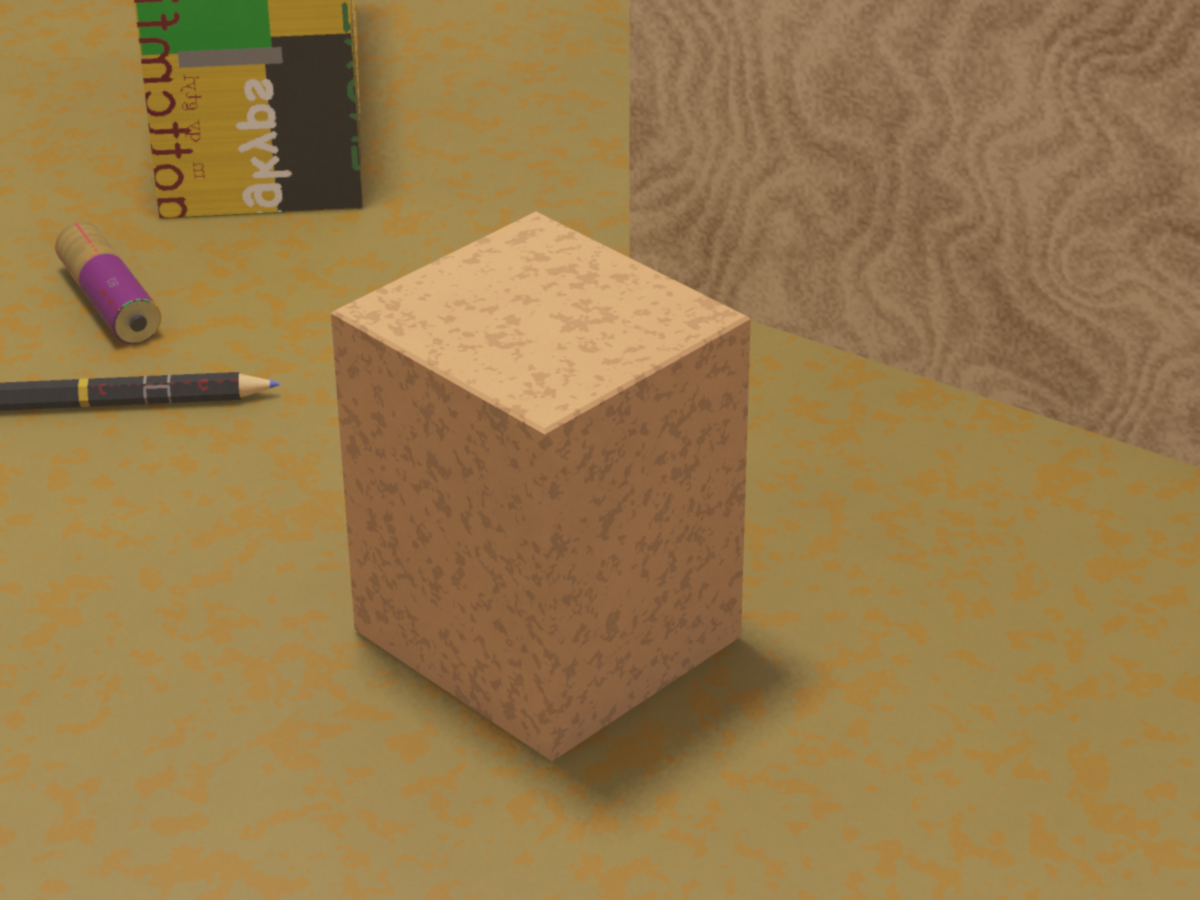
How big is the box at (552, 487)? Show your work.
Real size ≈ 12.4 cm
Endpoints: (532, 213), (572, 746)
Size in pixels = √((572 − 532)² + (746 − 213)²) = 534 px
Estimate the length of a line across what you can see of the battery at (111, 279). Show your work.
Real size ≈ 1.4 cm
Endpoints: (88, 297), (127, 268)
Size in pixels = √((127 − 88)² + (297 − 268)²) = 49 px
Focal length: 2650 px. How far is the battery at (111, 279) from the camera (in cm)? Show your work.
Distance from the camera = focal length × real size / size in pixels = 2650 × 1.4 / 49 = 75.7 cm
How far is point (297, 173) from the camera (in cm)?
79.7
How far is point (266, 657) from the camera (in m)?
0.630
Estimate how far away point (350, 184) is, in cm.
80.1
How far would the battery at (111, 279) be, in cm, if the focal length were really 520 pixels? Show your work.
Distance from the camera = focal length × real size / size in pixels = 520 × 1.4 / 49 = 14.9 cm
